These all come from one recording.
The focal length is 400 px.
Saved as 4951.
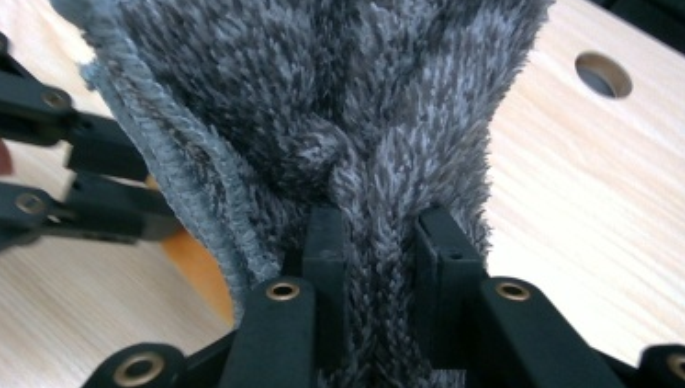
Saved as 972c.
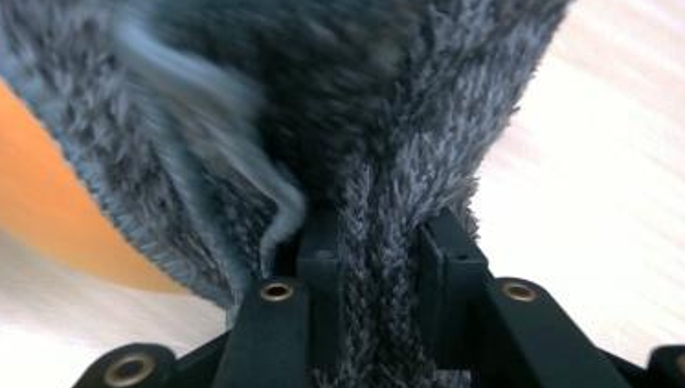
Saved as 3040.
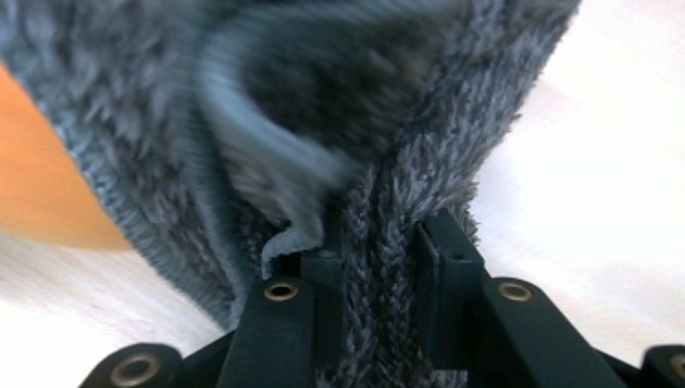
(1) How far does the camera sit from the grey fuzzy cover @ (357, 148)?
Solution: Its depth is about 8.3 cm.
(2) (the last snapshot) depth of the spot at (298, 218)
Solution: The camera is 8.3 cm from the spot at (298, 218).
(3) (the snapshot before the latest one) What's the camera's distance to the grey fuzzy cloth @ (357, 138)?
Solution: 8.7 cm, roughly.
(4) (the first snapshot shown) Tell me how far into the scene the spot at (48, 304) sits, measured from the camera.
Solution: The camera is 17.9 cm from the spot at (48, 304).
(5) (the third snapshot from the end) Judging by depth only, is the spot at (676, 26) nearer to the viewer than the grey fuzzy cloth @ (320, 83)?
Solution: nope
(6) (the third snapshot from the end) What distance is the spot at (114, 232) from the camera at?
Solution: Around 12.3 cm.
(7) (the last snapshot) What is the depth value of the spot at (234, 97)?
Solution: Around 7.2 cm.
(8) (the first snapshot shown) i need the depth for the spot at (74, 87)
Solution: Depth: 23.2 cm.
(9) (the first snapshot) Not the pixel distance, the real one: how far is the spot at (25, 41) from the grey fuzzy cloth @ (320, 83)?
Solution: About 24.9 cm apart.
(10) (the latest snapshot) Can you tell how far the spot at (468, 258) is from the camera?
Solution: The spot at (468, 258) sits about 7.2 cm away.
